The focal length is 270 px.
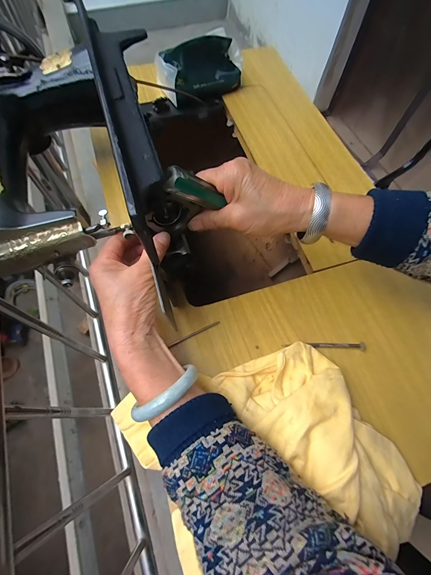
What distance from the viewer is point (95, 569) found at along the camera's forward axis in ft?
2.018

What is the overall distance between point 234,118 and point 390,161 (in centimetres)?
123.4

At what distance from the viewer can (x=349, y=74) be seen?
52.64 inches

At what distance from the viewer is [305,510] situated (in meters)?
0.219

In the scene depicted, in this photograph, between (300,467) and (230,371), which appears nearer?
(300,467)

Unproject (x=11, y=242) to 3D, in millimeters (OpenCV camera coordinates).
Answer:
(-205, -46, 277)

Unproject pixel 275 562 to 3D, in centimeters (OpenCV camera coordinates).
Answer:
(3.9, 18.1, 18.1)

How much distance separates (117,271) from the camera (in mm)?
276

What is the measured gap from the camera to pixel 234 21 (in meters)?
1.903

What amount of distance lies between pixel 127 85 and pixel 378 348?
410 millimetres

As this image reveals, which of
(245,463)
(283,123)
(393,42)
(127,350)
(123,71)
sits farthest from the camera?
(393,42)

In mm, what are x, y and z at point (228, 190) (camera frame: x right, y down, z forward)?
(13, -95, 269)

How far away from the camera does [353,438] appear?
267 mm

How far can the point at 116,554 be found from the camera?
0.672 meters

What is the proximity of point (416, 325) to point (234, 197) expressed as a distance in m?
0.291

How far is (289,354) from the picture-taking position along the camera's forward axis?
31.8cm

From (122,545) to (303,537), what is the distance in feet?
2.478

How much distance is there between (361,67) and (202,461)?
69.21 inches

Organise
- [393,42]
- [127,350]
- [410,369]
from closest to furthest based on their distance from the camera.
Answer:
[127,350] < [410,369] < [393,42]

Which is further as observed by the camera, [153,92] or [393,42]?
[393,42]

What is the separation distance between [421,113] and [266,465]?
157.6 centimetres

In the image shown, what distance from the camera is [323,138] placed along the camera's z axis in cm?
49.4

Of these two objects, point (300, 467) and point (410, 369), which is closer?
point (300, 467)
